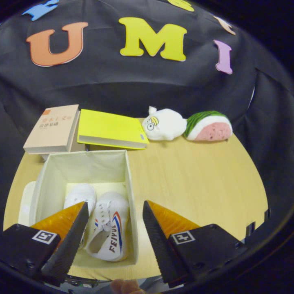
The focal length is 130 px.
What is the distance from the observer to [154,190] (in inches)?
13.75

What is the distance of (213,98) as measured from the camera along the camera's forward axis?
66.8cm

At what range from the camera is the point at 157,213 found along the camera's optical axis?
113mm

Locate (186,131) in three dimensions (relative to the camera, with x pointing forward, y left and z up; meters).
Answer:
(0.530, -0.167, 0.072)

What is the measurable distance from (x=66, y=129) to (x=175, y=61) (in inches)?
22.91

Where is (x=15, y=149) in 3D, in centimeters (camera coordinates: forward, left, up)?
(48.8, 78.0, -0.8)

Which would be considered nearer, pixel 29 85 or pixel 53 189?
pixel 53 189

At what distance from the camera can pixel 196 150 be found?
0.505 m

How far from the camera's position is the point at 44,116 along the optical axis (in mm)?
357

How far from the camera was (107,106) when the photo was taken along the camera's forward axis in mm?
591

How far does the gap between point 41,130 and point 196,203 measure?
1.739 ft

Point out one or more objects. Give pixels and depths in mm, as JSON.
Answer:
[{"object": "square black-and-white marker", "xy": [44, 236], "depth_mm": 45}, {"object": "open white fabric storage box", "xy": [81, 163], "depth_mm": 252}]

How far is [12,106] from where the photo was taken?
0.387 m

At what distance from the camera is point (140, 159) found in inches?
16.79

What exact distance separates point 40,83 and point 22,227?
2.245 ft

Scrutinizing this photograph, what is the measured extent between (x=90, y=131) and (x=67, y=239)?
337 mm

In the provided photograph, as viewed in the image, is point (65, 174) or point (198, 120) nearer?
point (65, 174)

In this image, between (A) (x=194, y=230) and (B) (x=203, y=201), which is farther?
(B) (x=203, y=201)
